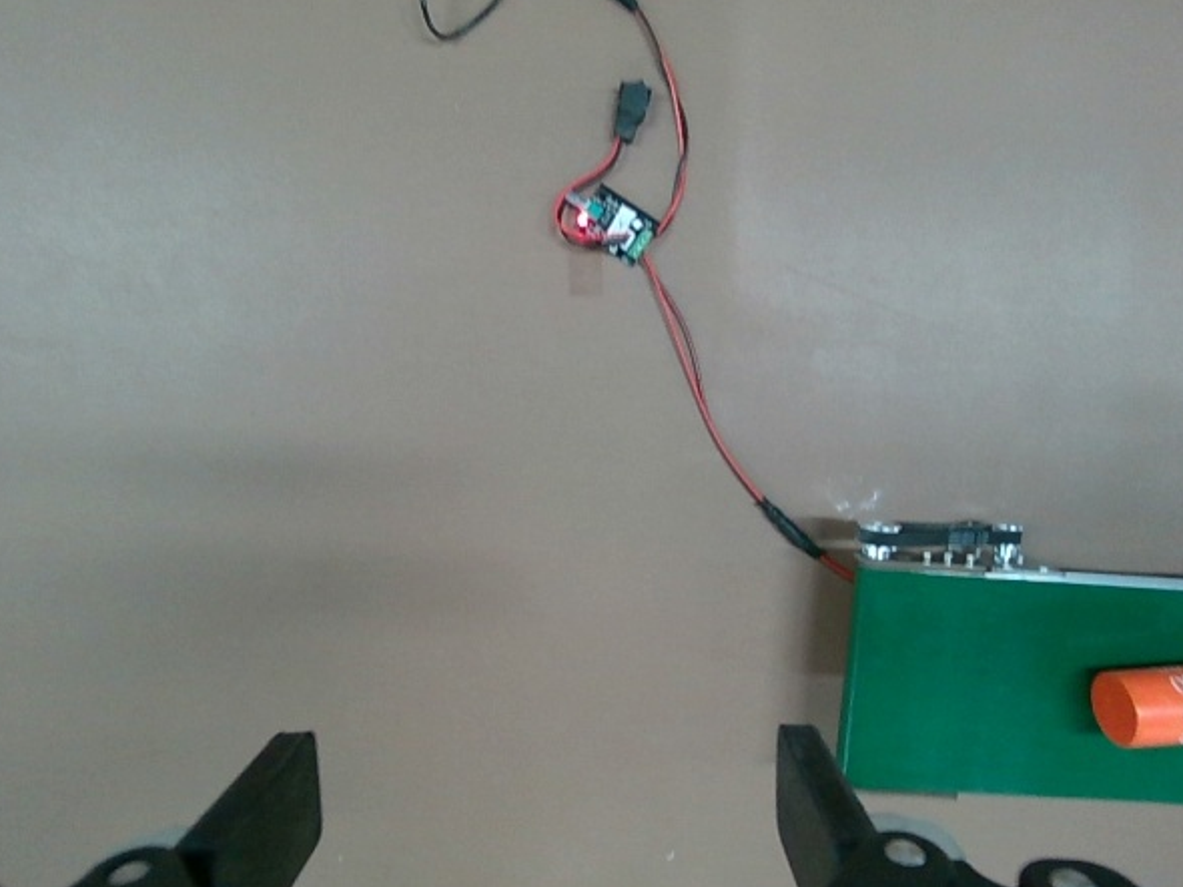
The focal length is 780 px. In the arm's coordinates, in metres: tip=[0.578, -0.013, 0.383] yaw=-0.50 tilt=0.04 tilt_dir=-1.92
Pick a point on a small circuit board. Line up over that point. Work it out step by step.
Small circuit board: pixel (612, 221)
Spot straight below the gripper: (584, 467)
Offset right in the picture ~ 0.023 m
Offset up in the picture ~ 0.168 m
Picture right, in the arm's axes = (cos(yaw), sin(yaw)) = (cos(-0.50), sin(-0.50)) = (0.878, -0.479)
Picture up, in the arm's axes = (-sin(yaw), cos(yaw)) = (0.479, 0.878)
Move = offset right * picture right + offset up * picture up = 0.023 * (0.878, -0.479) + 0.168 * (0.479, 0.878) = (0.101, 0.136) m
New position = tip + move = (0.578, -0.013) + (0.101, 0.136) = (0.679, 0.123) m
Distance to move = sqrt(0.101**2 + 0.136**2) = 0.169 m
Lined up already (within 0.02 m)? 0.169 >= 0.02, so no
